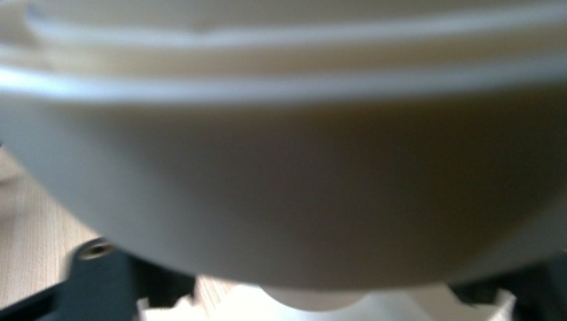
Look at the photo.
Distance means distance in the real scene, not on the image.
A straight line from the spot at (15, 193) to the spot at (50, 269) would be 0.117 m long.
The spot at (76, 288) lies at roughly 0.059 m from the camera.
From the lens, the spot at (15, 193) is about 0.279 m away.
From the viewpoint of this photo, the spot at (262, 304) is 0.179 m away.
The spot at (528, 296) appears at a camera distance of 0.058 m.
